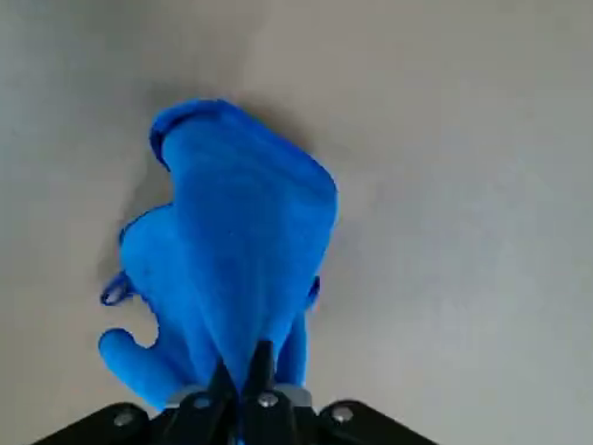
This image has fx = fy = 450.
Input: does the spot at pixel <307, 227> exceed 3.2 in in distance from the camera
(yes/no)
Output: yes
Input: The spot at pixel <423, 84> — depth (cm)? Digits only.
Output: 24.2
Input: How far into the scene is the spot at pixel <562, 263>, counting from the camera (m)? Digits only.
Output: 0.268
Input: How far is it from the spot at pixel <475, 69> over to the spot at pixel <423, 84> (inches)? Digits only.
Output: 1.1
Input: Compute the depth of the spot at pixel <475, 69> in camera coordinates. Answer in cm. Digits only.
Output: 23.9
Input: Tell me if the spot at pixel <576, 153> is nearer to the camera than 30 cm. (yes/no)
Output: yes
